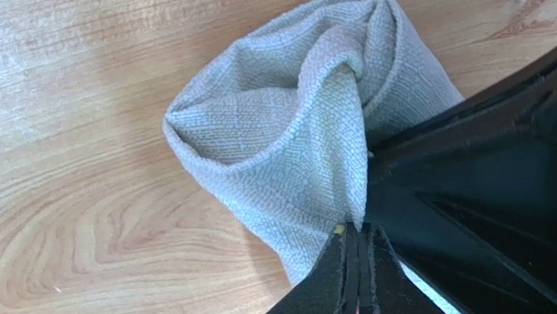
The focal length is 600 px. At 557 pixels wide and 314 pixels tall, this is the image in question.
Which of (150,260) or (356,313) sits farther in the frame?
(150,260)

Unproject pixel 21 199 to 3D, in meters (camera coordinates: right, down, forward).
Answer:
(-0.066, 0.011, 0.167)

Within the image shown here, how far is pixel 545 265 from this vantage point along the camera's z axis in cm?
11.9

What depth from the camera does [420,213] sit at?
13.9 cm

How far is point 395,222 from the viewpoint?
0.146 meters

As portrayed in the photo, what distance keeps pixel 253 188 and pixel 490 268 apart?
0.192ft

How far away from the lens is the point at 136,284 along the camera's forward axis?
0.183m

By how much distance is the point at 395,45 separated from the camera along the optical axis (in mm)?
140

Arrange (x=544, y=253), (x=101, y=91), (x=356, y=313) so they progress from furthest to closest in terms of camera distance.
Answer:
1. (x=101, y=91)
2. (x=544, y=253)
3. (x=356, y=313)

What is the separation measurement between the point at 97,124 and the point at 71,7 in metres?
0.030

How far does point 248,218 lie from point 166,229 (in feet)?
0.131

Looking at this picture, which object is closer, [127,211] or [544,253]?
[544,253]

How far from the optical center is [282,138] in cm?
13.8

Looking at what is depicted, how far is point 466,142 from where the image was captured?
0.391 feet

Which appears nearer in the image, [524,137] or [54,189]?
[524,137]

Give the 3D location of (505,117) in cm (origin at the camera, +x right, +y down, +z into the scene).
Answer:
(4.4, -0.8, 11.2)

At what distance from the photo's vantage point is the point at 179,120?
0.484 feet

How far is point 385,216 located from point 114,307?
0.088m

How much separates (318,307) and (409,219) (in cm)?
5.7

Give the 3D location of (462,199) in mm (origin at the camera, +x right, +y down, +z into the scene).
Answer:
(41, 9, 130)

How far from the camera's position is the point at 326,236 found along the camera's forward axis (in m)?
0.145

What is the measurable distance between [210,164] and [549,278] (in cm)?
7.9

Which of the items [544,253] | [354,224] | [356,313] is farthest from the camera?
[354,224]
